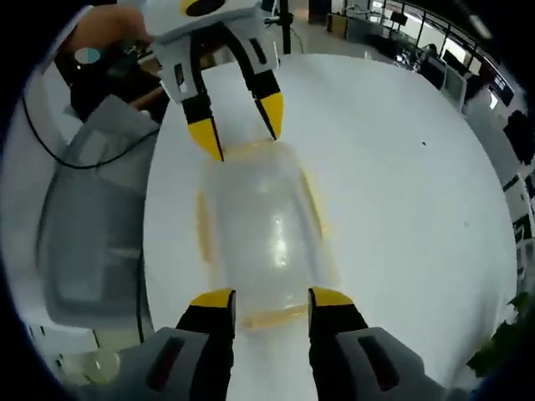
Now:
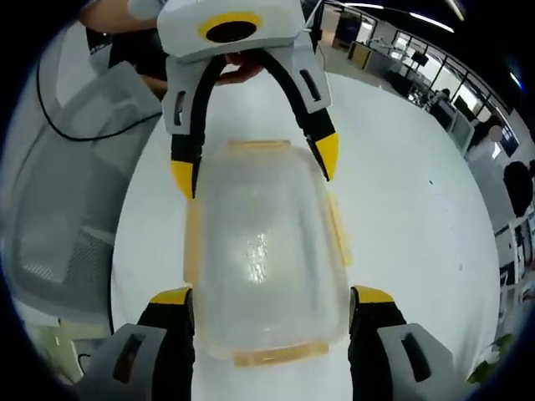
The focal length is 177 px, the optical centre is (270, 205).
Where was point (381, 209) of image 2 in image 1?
[373, 177]
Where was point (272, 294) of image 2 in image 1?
[283, 268]
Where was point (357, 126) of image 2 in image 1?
[341, 102]
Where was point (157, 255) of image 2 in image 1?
[182, 254]
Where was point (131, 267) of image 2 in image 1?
[162, 270]
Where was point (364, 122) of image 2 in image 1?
[347, 96]
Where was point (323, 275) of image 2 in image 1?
[324, 245]
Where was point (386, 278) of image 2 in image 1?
[386, 242]
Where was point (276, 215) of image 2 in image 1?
[275, 201]
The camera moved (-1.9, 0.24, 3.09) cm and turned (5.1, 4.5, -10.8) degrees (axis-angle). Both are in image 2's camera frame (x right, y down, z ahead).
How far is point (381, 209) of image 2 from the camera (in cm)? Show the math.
Match in image 1: (373, 177)
Lens distortion: too large to triangulate
Depth ≈ 22.8 cm
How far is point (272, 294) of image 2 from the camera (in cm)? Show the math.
Match in image 1: (283, 268)
Lens distortion: too large to triangulate
Depth ≈ 16.9 cm
